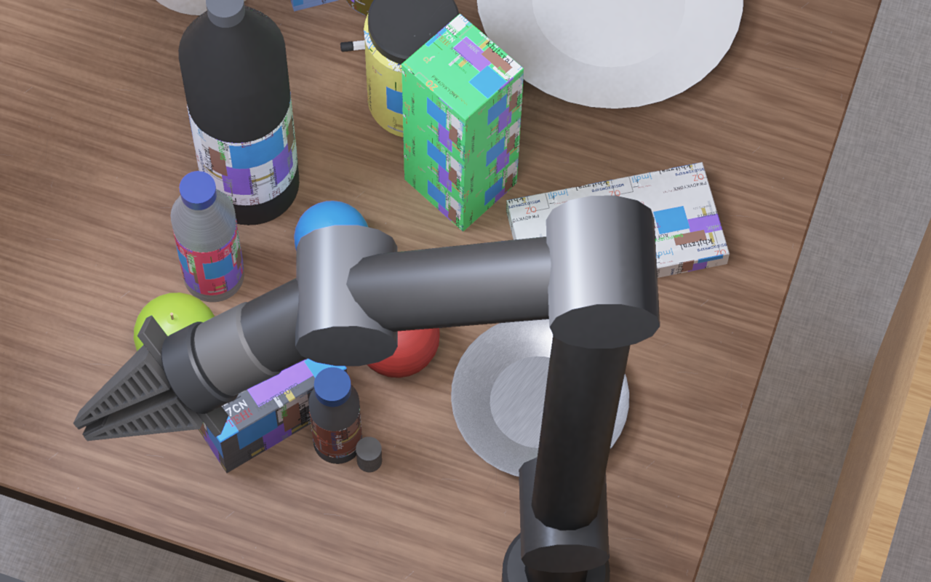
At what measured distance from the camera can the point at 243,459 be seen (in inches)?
85.71

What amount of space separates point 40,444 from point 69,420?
0.105 feet

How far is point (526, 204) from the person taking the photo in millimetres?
2269

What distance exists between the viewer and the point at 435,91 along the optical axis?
2103mm

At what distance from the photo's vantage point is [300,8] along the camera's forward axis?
2.373 metres

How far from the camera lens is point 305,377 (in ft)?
7.022

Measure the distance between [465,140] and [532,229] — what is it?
0.162m

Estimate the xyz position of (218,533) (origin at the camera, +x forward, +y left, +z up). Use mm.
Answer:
(2159, 209, -206)

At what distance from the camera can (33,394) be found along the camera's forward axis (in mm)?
2211

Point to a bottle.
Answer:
(334, 416)

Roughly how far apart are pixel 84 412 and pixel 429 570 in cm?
45.6

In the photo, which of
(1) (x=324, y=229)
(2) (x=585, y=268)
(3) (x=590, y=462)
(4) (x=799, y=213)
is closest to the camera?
(2) (x=585, y=268)

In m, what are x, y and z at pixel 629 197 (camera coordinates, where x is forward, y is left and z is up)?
(2.273, -0.146, 0.083)

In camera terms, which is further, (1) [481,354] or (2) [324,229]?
(1) [481,354]

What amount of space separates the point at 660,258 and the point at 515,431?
204 mm

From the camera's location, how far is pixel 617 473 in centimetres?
218.6

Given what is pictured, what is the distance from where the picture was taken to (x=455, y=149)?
2155mm
